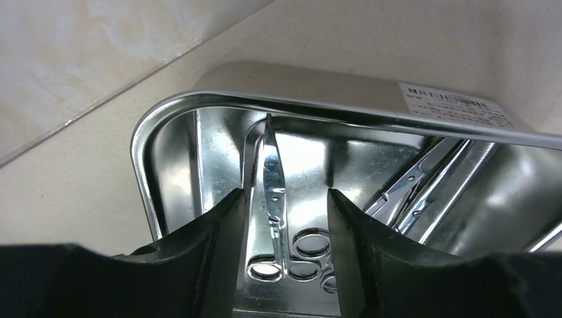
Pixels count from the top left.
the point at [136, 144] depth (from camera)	0.086 m
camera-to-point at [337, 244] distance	0.120 m
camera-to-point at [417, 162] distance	0.141 m
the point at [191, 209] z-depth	0.161 m
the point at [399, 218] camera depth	0.167 m
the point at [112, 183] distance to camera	0.156 m
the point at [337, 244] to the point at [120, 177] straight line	0.118 m
